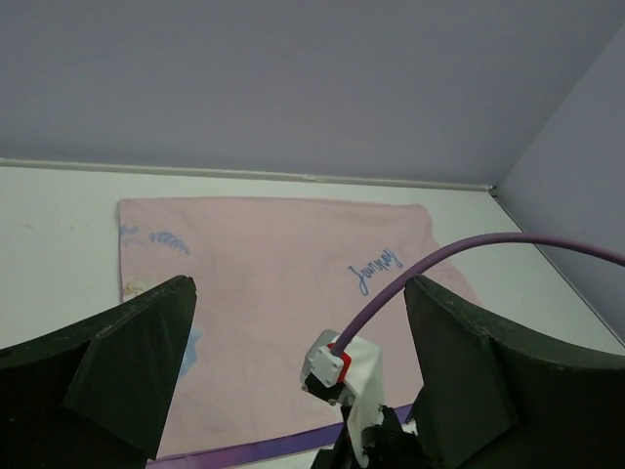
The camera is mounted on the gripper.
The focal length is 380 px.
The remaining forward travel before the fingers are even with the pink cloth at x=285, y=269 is 0.259 m.
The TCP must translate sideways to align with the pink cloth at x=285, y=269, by 0.039 m to the left.
